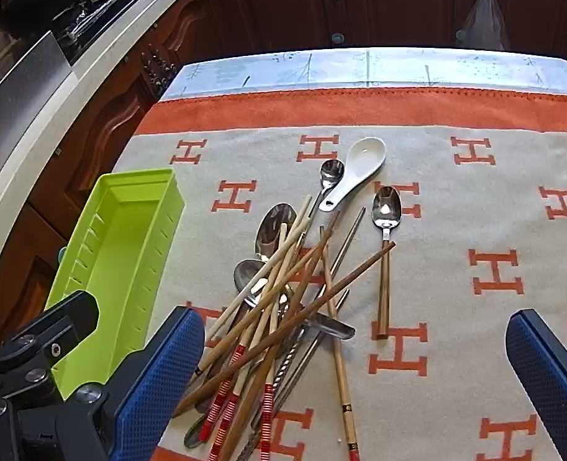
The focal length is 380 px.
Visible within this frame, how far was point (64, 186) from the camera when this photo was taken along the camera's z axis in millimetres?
536

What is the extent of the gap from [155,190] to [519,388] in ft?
1.38

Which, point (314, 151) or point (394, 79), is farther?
point (394, 79)

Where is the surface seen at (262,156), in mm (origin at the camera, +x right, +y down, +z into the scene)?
(-26, -86, 445)

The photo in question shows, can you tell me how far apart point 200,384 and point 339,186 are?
8.91 inches

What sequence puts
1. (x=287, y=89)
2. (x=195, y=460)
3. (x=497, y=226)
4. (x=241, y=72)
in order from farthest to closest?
(x=241, y=72)
(x=287, y=89)
(x=497, y=226)
(x=195, y=460)

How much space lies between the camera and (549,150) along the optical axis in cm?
34.6

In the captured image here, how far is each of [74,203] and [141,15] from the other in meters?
0.38

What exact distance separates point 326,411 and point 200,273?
0.18m

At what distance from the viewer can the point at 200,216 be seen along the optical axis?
417mm

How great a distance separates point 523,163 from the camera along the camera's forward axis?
34.6cm

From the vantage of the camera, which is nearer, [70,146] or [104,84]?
[70,146]

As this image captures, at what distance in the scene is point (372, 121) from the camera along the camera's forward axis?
435 mm

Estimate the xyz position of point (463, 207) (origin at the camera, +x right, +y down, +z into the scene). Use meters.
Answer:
(0.173, -0.022, 0.339)

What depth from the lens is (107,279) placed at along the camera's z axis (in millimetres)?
401

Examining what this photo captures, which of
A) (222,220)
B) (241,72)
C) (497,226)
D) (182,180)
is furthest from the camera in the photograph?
(241,72)

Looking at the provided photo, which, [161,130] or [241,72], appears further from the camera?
[241,72]

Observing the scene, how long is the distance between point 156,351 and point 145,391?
1.4cm

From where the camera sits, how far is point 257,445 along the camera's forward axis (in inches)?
10.67

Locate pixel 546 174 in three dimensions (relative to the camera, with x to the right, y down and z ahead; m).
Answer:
(0.276, -0.058, 0.332)

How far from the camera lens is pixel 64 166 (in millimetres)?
529

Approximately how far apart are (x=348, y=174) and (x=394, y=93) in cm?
15.6

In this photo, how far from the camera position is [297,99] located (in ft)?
1.61
